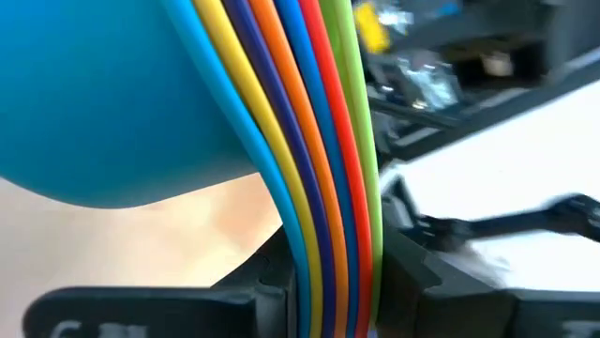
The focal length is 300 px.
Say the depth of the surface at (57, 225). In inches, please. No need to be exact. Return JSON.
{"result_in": 5}
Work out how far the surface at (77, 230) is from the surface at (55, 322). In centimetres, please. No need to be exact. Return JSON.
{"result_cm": 13}
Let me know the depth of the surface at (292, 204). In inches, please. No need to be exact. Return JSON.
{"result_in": 3}
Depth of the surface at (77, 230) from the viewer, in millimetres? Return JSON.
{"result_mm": 138}
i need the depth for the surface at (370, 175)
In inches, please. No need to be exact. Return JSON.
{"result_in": 3}
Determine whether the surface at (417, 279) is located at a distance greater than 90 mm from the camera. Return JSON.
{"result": false}
